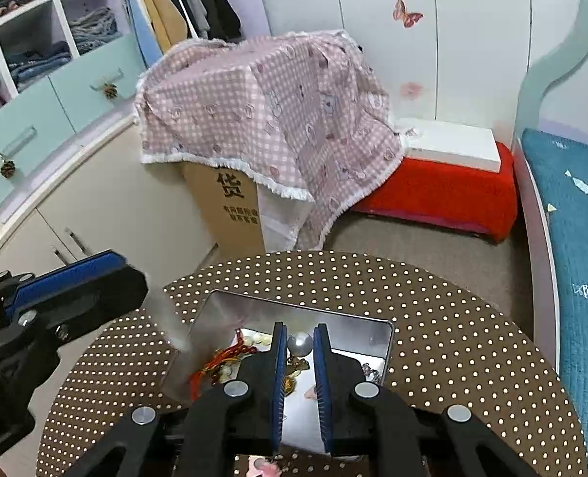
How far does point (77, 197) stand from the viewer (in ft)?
2.341

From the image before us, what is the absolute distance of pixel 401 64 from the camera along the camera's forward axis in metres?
1.065

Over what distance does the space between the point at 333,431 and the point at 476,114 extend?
1.397 m

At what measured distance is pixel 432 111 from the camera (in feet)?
3.777

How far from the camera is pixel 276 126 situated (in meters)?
0.700

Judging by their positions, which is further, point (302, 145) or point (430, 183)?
point (430, 183)

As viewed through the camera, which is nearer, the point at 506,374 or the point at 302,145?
the point at 506,374

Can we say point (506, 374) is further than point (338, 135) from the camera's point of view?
No

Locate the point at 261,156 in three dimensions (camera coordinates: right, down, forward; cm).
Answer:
(-8.2, -21.0, 74.0)

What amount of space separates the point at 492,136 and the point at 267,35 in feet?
3.541

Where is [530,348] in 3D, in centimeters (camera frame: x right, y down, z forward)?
(21.1, 9.4, 19.2)

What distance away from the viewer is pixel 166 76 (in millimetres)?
876

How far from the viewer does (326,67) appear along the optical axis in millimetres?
879

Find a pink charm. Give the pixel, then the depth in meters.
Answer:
(268, 468), 0.168 meters

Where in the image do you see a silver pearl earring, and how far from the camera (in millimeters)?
[300,343], 117 millimeters

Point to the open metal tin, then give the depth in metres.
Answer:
(350, 325), 0.198 metres

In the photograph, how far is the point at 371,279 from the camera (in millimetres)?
289

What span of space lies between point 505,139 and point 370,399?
56.56 inches

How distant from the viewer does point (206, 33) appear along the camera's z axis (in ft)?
3.225

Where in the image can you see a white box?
(454, 145)

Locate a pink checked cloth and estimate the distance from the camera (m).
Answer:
(260, 107), 0.675 m

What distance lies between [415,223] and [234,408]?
1324mm

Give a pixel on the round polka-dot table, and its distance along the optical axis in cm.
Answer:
[469, 354], 20.9 cm
